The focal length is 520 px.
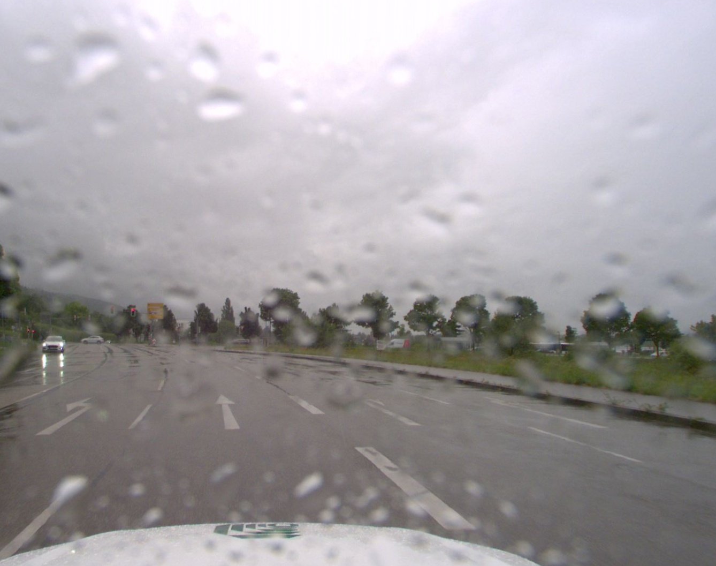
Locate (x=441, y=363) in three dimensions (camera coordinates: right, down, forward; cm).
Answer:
(381, 400, 2695)

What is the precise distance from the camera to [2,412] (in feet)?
34.1

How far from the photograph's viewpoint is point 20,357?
3622 centimetres

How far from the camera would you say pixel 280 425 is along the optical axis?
28.9ft

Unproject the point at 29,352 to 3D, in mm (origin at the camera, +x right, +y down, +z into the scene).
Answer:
(-30031, 6078, 41943)

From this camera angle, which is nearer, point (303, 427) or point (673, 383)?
point (303, 427)

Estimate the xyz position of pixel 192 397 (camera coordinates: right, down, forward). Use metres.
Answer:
(-4.33, 2.91, 12.68)

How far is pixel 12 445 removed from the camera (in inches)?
264

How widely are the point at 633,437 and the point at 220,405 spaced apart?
7.69 m

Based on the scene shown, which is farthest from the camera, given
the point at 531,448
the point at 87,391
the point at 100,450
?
the point at 87,391

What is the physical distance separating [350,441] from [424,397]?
7103mm

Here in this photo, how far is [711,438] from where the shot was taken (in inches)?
402

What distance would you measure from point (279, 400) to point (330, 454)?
19.5 ft

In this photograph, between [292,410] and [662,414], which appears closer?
[292,410]

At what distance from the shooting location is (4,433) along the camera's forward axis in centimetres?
768

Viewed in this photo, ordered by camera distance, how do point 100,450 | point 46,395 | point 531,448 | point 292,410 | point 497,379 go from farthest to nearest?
point 497,379 > point 46,395 > point 292,410 > point 531,448 > point 100,450

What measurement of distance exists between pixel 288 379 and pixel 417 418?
8.86 m

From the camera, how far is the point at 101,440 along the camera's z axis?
7155 mm

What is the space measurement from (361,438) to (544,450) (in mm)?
2516

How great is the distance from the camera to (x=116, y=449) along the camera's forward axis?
21.8 feet

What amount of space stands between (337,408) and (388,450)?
4064 millimetres

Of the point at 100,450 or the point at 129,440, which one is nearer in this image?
the point at 100,450

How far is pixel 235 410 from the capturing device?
10468mm
